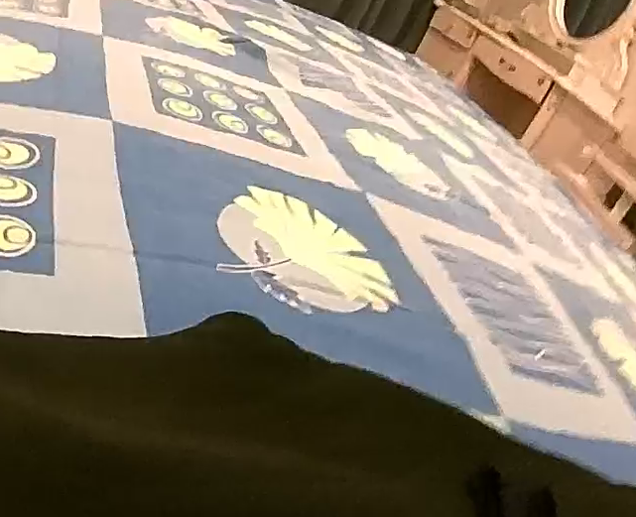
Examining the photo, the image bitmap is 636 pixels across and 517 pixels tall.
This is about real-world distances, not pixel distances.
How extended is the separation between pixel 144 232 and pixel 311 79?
21.93 inches

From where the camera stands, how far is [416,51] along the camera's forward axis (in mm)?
3195

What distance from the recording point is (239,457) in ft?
0.62

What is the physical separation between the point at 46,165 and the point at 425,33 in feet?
10.42

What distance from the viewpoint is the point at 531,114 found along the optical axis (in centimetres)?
245.0

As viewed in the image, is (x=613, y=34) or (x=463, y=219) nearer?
(x=463, y=219)

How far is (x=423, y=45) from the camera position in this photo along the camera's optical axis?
3.13m

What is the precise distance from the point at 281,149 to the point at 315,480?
0.38 m

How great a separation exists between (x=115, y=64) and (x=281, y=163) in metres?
0.19

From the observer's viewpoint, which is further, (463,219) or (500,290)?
(463,219)

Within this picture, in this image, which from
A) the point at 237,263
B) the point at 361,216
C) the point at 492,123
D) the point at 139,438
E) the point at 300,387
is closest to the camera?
the point at 139,438

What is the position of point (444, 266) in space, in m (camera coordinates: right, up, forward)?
(0.104, -0.003, 0.498)

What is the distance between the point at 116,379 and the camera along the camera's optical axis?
0.20 meters

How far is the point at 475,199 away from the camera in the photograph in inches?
28.63

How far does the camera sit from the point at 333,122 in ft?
2.28

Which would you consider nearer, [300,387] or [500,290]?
[300,387]

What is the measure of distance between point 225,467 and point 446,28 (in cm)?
310.6

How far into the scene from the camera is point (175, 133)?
0.46 meters

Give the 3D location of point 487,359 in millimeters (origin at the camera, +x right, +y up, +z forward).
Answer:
(119, -63, 407)

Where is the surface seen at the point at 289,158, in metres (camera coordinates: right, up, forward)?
(-0.022, 0.087, 0.527)

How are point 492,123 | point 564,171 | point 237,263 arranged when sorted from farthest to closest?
point 564,171 → point 492,123 → point 237,263

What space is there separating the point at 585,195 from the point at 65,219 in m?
2.13

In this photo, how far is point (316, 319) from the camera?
0.33 m
